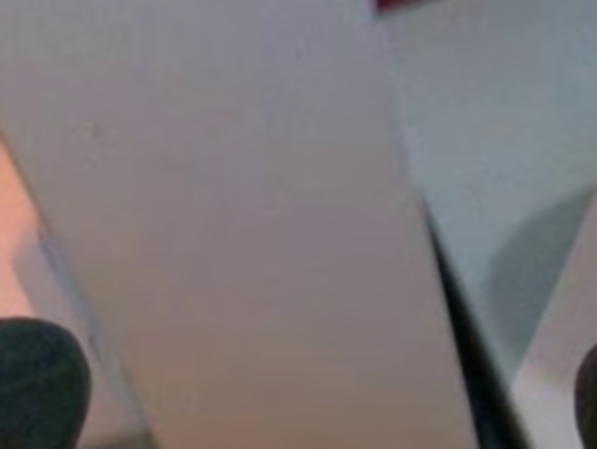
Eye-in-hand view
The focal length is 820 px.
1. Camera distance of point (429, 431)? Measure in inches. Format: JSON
{"value_in": 8.5}
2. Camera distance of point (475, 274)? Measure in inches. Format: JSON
{"value_in": 12.2}
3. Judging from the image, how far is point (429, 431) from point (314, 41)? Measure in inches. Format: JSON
{"value_in": 4.3}
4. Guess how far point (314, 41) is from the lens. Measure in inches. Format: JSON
{"value_in": 6.5}
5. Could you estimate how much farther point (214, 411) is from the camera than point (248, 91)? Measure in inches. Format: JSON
{"value_in": 1.6}
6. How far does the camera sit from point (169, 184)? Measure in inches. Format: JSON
{"value_in": 7.0}
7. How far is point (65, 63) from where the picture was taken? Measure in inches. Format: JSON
{"value_in": 6.5}
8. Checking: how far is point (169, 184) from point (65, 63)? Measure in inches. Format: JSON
{"value_in": 1.3}
